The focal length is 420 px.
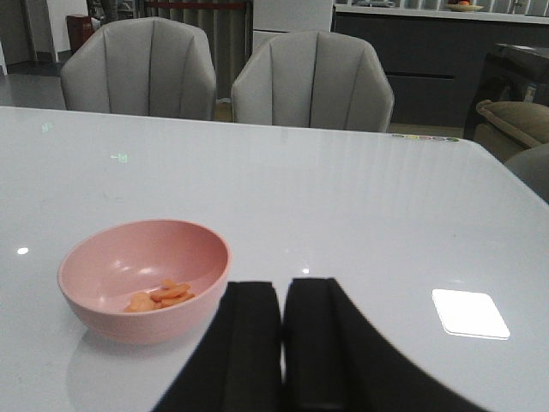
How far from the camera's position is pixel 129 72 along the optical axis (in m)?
1.369

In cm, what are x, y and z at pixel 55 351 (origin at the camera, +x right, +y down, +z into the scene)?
(-16.8, 12.0, 32.9)

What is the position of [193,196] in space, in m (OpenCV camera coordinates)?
(-0.109, 0.002, 0.581)

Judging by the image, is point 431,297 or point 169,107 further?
point 169,107

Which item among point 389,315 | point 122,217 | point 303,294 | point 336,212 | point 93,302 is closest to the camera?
point 303,294

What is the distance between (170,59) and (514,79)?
1397 millimetres

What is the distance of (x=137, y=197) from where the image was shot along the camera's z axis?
0.570 meters

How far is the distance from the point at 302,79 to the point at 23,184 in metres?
0.911

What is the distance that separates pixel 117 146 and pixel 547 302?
2.181 feet

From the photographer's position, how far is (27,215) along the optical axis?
0.516 metres

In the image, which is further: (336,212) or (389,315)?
(336,212)

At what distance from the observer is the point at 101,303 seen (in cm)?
34.5

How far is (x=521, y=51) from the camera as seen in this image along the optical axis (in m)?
1.795

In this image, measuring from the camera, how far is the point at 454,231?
53.5cm

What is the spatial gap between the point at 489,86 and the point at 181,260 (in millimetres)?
1971

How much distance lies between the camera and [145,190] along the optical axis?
593 mm

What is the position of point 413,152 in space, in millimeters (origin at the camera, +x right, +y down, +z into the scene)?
(265, -81, 792)

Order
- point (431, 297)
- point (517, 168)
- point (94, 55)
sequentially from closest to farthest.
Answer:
1. point (431, 297)
2. point (517, 168)
3. point (94, 55)

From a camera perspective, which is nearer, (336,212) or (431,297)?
(431,297)

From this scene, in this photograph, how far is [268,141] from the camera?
2.664ft

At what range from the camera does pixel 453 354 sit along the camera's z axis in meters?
0.350

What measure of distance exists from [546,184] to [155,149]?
2.126ft

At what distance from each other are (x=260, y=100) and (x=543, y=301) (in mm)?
990
